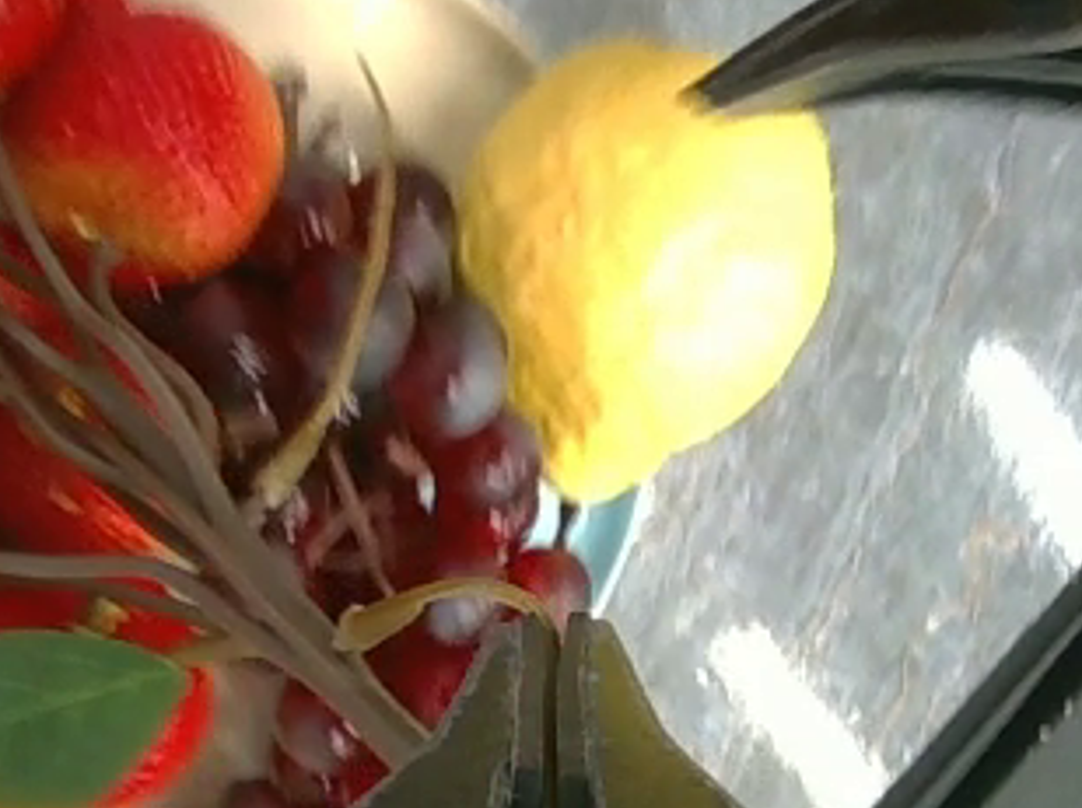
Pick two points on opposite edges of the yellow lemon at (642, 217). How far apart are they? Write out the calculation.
True span ≈ 7.5 cm
Opposite edges: (559, 59), (744, 412)
Span in the image = √((744 - 559)² + (412 - 59)²) = 399 px
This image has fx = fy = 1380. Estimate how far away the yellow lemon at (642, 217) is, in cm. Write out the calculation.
Depth = focal length × true span / span in the image = 1380 × 7.5 / 399 = 25.9 cm
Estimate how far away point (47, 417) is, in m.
0.185
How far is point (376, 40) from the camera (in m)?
0.280
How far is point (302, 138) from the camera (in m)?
0.278
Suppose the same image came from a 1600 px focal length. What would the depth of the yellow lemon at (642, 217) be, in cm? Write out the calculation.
Depth = focal length × true span / span in the image = 1600 × 7.5 / 399 = 30.1 cm
